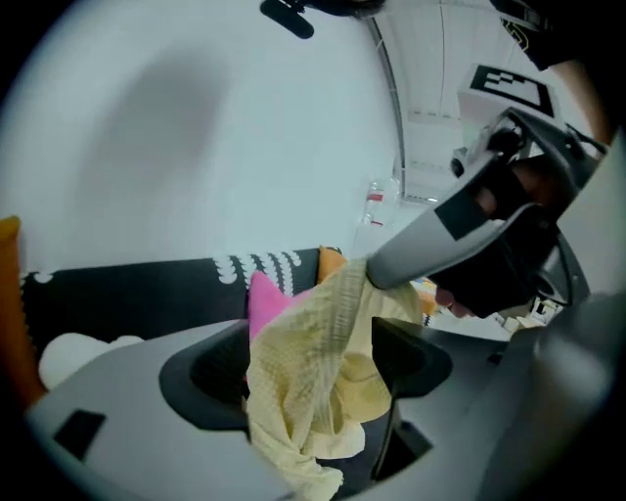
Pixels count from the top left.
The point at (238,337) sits 9 cm from the camera.
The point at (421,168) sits 303 cm from the camera.
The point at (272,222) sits 48 cm from the camera.
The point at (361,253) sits 125 cm from the camera.
